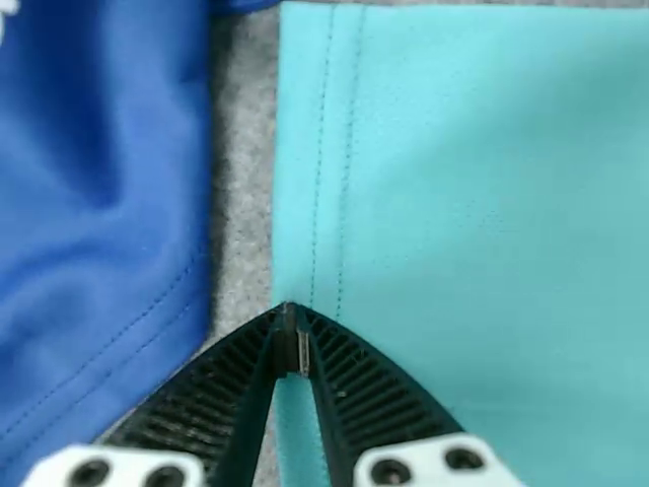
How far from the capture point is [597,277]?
0.377ft

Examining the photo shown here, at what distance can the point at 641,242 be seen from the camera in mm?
113

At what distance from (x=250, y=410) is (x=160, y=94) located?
70 millimetres

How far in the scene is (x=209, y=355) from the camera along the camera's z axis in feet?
0.334

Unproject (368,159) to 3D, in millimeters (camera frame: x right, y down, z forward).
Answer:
(13, -19, 112)

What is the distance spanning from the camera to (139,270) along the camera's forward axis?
0.111 meters

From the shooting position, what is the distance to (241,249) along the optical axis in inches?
4.72

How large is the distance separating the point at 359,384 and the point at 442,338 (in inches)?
1.37

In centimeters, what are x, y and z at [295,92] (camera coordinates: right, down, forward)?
(-0.4, -3.5, 11.1)

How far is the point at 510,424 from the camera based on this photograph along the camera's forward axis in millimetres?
121

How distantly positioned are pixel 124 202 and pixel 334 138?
52mm

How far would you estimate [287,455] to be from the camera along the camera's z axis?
0.125m

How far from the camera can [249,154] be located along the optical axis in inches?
4.56

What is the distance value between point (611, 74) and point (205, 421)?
0.116m

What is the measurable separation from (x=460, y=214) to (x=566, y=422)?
0.202 feet

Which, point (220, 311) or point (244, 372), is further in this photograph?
point (220, 311)

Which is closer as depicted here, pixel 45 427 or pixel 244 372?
pixel 244 372

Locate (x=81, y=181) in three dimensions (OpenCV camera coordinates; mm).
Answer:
(-54, -14, 108)

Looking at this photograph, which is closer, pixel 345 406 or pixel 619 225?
pixel 345 406

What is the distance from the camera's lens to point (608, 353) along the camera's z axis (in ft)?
0.385

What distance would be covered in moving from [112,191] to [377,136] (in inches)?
2.55
